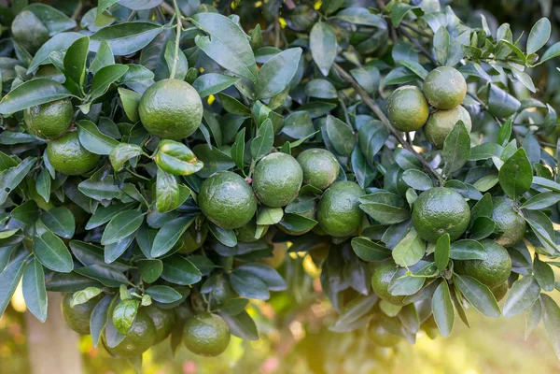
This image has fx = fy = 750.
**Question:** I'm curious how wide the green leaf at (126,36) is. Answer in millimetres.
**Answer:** Probably around 31 mm.

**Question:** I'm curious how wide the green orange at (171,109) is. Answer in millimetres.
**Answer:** Probably around 57 mm.

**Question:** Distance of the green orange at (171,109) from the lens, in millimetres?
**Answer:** I'd estimate 660 mm.

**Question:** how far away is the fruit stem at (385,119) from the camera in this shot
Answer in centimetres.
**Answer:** Depth: 81.1 cm.

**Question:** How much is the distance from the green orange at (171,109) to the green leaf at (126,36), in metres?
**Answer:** About 0.119 m.

